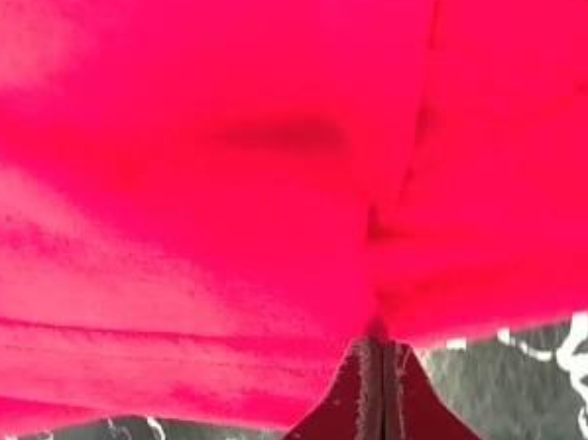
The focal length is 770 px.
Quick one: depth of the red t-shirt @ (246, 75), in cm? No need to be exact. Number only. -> 18
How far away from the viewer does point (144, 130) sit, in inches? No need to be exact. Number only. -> 7
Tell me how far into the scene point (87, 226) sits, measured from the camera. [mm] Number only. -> 190
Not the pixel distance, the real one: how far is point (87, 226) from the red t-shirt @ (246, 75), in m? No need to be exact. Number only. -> 0.05
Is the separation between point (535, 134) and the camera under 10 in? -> Yes
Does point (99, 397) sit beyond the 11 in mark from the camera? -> No
